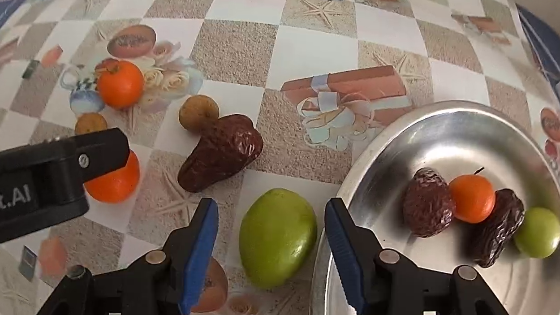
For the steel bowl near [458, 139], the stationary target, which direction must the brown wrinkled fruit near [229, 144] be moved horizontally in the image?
right

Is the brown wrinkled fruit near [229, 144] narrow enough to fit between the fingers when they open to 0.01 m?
no

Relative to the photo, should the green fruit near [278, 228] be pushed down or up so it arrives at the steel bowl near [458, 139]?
up

